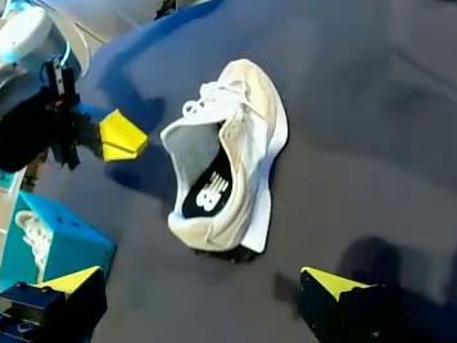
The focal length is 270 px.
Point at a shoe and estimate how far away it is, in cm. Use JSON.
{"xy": [229, 136], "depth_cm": 27.8}
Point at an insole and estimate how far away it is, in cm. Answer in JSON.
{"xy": [209, 194], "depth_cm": 31.7}
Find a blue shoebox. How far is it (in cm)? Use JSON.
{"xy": [78, 247], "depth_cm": 44.3}
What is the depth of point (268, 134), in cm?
33.3
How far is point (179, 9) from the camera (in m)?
2.363
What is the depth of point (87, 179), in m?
0.672
